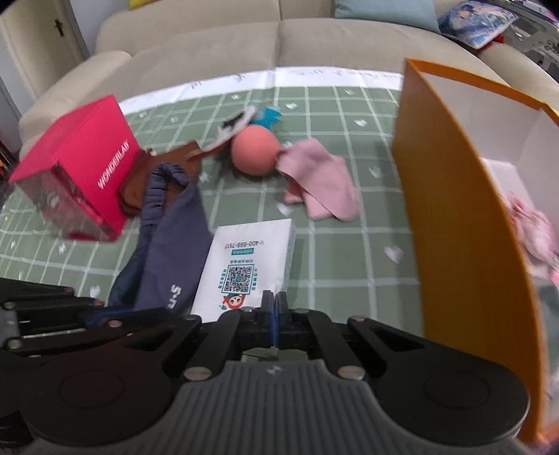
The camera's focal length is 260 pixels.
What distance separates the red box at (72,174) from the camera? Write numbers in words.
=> eighteen centimetres
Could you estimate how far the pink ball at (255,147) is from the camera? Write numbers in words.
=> twenty-four centimetres
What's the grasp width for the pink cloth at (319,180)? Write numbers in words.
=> six centimetres
